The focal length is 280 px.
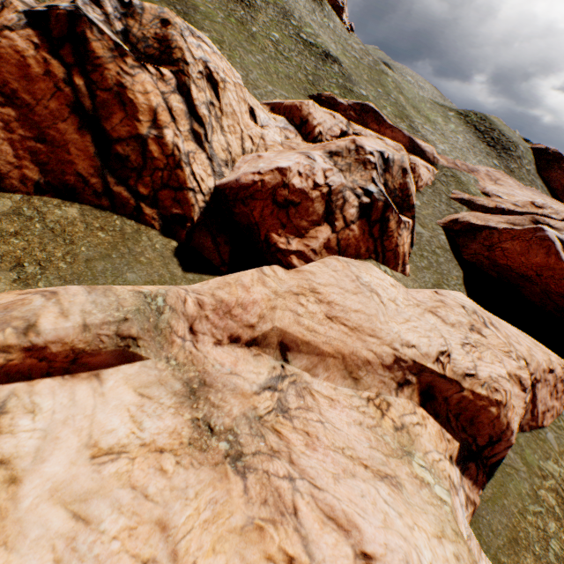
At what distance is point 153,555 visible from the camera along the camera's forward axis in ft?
19.5

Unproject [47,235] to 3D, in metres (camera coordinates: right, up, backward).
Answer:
(-10.03, 1.98, -12.05)

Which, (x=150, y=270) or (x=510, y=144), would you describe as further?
(x=510, y=144)

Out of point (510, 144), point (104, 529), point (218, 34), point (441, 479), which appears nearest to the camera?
point (104, 529)

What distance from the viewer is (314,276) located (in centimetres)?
1470

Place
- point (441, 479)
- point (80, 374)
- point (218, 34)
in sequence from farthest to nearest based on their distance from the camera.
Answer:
1. point (218, 34)
2. point (441, 479)
3. point (80, 374)

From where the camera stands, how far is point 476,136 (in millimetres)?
52719

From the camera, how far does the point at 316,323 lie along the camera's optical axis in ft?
42.1

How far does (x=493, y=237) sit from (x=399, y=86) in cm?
4355

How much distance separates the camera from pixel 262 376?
10.8 meters

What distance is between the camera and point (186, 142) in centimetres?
1509

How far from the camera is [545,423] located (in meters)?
17.5

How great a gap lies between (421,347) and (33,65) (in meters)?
21.6

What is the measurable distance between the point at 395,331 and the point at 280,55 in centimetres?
4048

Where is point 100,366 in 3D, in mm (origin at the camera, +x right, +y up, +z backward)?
(-6060, -2803, -9391)

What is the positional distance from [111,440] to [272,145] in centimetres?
1995

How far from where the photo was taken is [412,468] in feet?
30.5

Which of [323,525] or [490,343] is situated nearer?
[323,525]

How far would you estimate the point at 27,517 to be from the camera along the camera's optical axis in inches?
241

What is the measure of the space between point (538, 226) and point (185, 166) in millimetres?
26517

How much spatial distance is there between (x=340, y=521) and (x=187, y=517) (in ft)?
11.7

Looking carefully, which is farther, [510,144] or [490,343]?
[510,144]

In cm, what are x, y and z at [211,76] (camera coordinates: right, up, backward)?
(-425, 1232, -1689)
